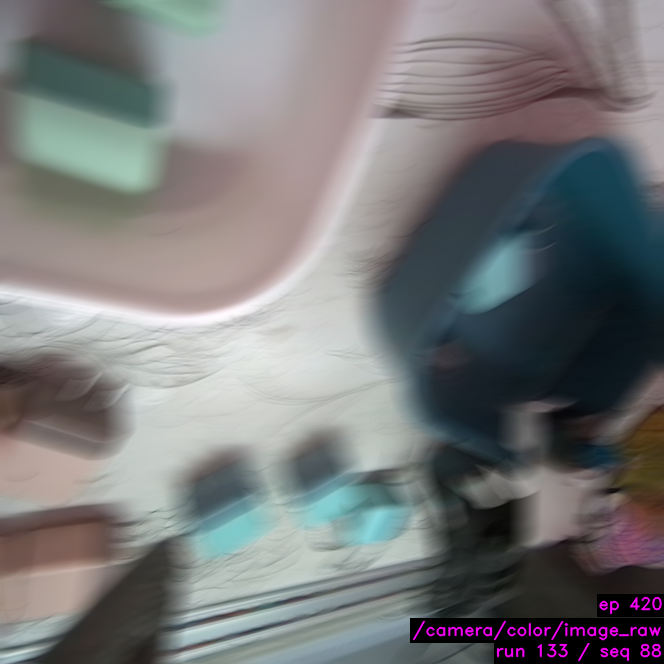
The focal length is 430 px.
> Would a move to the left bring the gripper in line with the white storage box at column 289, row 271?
yes
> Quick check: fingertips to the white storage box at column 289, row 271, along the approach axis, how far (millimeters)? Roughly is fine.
82 mm
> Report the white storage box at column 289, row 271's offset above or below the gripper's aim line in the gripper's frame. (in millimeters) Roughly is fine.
up: 36 mm
